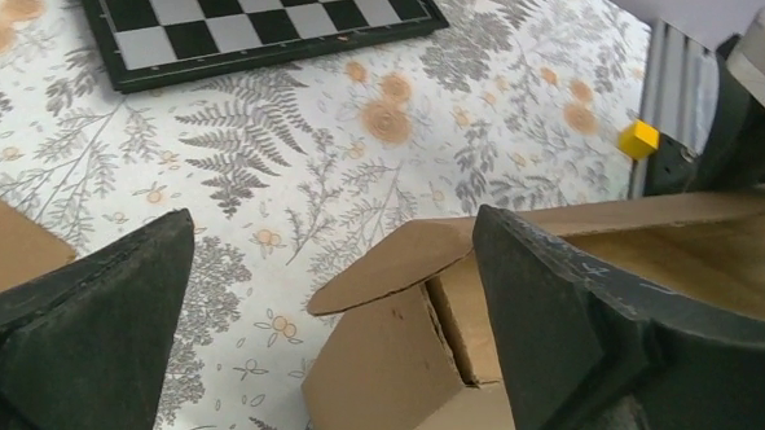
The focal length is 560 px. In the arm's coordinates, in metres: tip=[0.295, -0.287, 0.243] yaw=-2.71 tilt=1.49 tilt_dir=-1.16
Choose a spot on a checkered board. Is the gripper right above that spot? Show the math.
Checkered board: at (199, 12)
Spot straight below the gripper: (222, 395)
Offset right in the picture ≈ -0.057 m
Offset up in the picture ≈ 0.278 m
Picture right, in the arm's axes = (cos(yaw), sin(yaw)) = (cos(-2.71), sin(-2.71)) = (-0.908, -0.418)
Picture up, in the arm's axes = (-sin(yaw), cos(yaw)) = (0.418, -0.908)
Move = offset right × picture right + offset up × picture up = -0.057 × (-0.908, -0.418) + 0.278 × (0.418, -0.908) = (0.168, -0.229) m
Target = tip + move = (0.295, -0.287) + (0.168, -0.229) = (0.463, -0.516) m
Distance to move = √(0.168² + (-0.229)²) = 0.284 m
Lined up (within 0.02 m)? 0.284 ≥ 0.02, so no
